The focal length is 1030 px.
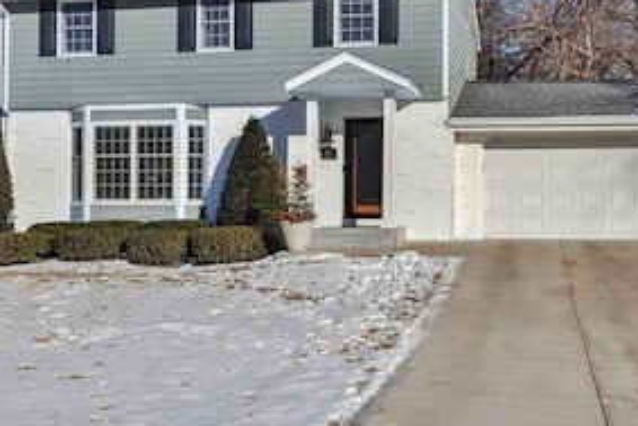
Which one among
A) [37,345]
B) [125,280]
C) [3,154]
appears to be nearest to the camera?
[37,345]

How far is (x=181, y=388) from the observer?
7774mm

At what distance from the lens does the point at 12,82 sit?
21.0 metres

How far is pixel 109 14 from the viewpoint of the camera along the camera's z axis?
20.7 meters

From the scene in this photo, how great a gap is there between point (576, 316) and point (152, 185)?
10.8m

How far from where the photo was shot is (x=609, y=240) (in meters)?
19.3

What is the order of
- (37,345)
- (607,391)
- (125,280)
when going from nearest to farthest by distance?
(607,391) → (37,345) → (125,280)

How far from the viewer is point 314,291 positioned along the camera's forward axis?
12.8 metres

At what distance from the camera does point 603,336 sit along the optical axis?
33.4 ft

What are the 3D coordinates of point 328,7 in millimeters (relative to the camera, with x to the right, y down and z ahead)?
(155, -3912, 19757)

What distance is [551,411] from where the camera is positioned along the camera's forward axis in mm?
7310

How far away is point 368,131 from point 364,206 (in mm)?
1428

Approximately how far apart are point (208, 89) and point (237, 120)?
0.90m

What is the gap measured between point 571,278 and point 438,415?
24.4ft

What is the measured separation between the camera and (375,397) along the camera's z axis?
24.8 ft

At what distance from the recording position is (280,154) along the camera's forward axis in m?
19.5

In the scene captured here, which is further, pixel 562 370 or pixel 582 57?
pixel 582 57

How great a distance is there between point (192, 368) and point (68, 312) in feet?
11.5

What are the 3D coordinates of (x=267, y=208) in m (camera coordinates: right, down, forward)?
(-0.88, -0.07, 17.24)

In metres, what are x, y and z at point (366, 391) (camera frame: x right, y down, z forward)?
(0.35, 1.35, 7.75)

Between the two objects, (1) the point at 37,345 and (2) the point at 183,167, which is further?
(2) the point at 183,167

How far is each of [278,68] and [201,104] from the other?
1672 mm
